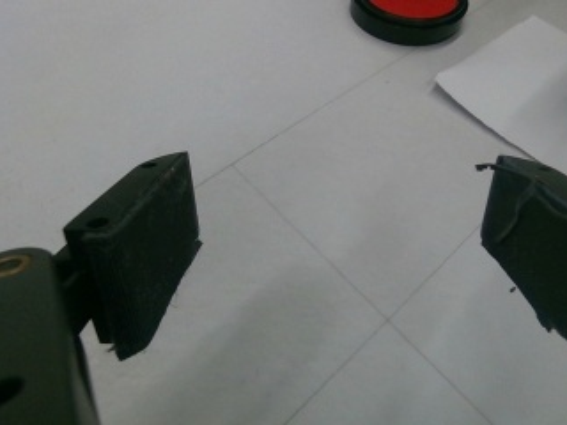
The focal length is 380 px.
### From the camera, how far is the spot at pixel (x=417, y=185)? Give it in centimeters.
16.1 cm

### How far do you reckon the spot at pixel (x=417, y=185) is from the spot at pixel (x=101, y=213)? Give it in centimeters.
12.7 cm

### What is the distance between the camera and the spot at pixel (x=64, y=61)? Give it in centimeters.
20.6 cm

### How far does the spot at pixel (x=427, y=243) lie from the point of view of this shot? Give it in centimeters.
14.6 cm

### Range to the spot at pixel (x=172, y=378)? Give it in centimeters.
12.3 cm

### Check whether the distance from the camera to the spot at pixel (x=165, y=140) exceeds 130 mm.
Yep

